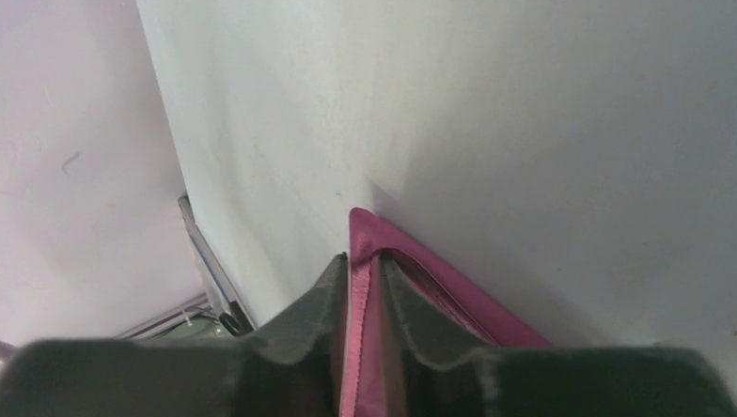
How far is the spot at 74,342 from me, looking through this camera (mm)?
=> ~33mm
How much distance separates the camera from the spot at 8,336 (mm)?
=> ~623mm
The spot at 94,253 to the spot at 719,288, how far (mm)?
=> ~739mm
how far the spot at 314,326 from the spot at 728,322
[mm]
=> ~80mm
